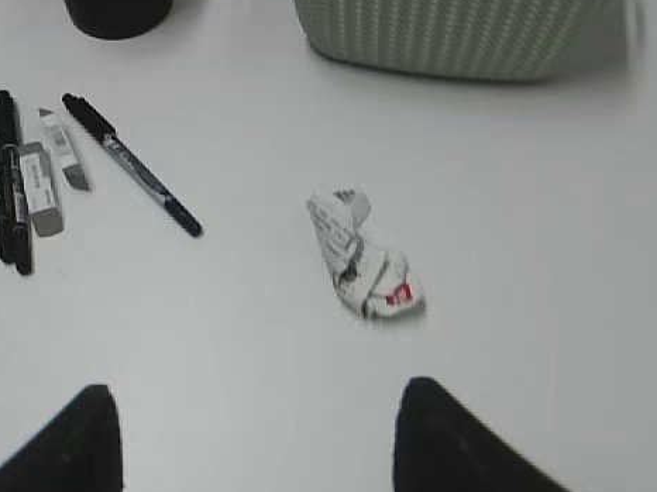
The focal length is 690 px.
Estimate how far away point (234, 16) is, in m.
0.484
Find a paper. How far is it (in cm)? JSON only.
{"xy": [375, 284], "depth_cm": 37.4}
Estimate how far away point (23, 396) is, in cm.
35.7
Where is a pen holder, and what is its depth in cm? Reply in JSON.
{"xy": [110, 9], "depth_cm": 45.9}
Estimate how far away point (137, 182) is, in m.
0.419
